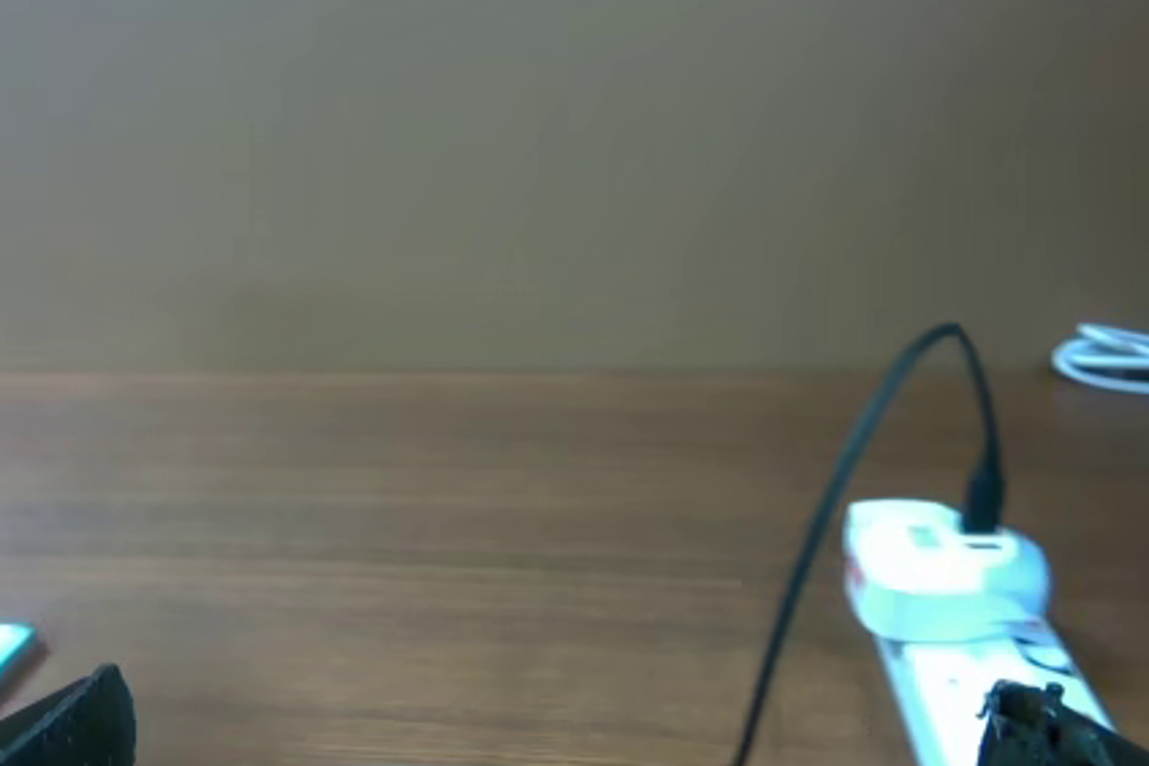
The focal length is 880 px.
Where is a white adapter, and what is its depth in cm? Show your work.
Pixel: (943, 585)
Endpoints: (900, 708), (1060, 647)
Size in the image = √((1060 - 900)² + (708 - 647)²) = 171 px
Physical size ≈ 6.7 cm
Depth = focal length · physical size / size in the image = 880 · 6.7 / 171 = 34.5 cm
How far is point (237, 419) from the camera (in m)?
0.587
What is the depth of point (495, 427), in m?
0.565
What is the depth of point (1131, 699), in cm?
34.2
